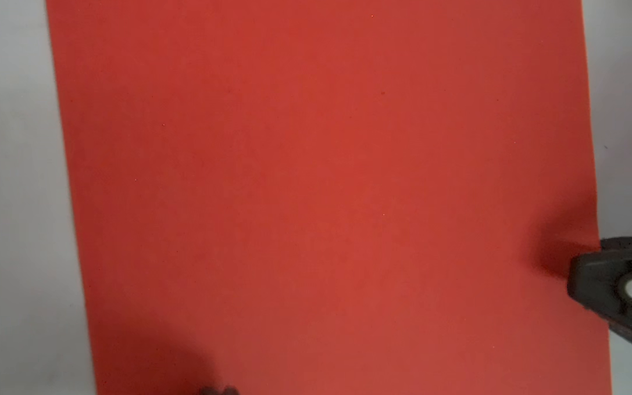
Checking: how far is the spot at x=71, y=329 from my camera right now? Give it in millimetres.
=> 72
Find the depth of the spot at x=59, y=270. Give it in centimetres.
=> 7
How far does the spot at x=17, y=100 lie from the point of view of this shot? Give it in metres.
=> 0.06
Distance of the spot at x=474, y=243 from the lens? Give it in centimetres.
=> 16
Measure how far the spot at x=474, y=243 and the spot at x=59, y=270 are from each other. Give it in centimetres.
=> 14
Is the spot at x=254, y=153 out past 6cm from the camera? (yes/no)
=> yes
